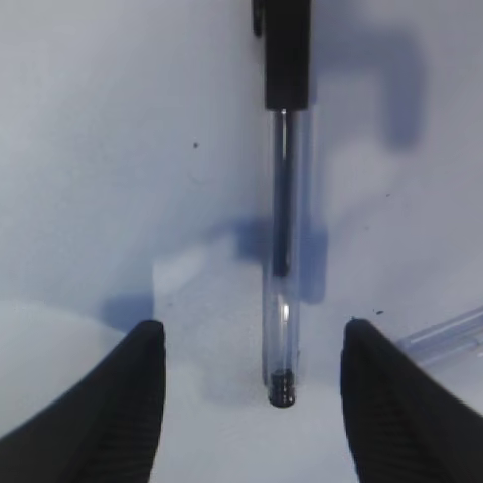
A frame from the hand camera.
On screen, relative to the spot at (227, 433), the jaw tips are higher.
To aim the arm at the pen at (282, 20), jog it 6 mm right and 76 mm up.
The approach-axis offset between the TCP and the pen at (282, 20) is 20 mm.
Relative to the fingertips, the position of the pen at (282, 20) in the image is higher.
